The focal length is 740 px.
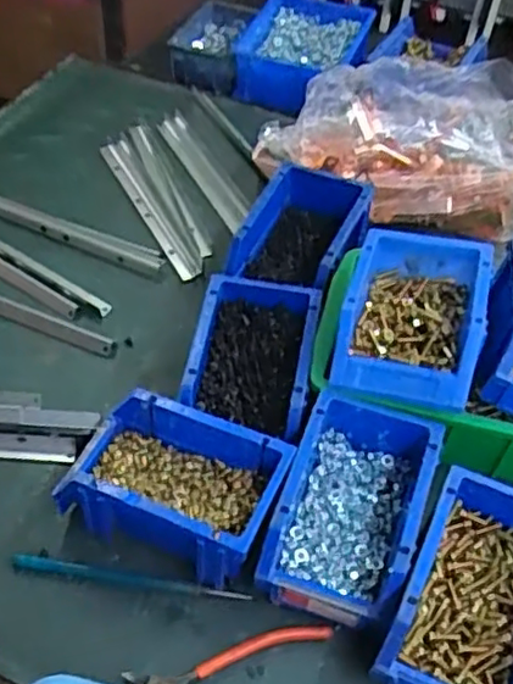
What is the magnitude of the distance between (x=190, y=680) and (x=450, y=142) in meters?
0.61

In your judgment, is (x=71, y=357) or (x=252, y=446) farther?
(x=71, y=357)

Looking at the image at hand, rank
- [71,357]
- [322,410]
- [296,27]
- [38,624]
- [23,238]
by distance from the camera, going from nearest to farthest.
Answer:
[38,624] < [322,410] < [71,357] < [23,238] < [296,27]

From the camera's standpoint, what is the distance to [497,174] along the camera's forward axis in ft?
2.67

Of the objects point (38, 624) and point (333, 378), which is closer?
point (38, 624)

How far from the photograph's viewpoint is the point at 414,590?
47.5 cm

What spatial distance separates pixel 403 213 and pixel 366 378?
0.949 ft

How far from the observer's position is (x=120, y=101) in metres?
1.01

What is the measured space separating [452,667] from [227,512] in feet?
0.63

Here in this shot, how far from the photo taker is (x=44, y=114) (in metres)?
1.01

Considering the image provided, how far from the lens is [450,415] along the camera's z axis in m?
0.58

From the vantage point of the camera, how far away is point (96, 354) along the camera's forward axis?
71.0cm

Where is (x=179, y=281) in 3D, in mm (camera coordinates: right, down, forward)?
(-80, -60, 781)

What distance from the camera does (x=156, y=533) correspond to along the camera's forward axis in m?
0.54

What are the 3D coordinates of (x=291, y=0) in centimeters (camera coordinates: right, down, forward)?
(4.8, -47.9, 114.8)

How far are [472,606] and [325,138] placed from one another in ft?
1.82

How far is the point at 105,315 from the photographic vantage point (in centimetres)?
74.7

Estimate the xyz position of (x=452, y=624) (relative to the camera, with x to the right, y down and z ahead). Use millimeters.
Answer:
(138, 198, 502)

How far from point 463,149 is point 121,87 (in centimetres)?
48.1

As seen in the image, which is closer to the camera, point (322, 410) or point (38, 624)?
point (38, 624)

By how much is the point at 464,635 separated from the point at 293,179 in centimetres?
49.3

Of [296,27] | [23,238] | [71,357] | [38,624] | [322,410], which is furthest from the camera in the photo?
[296,27]

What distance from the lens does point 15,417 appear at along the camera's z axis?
0.63 metres
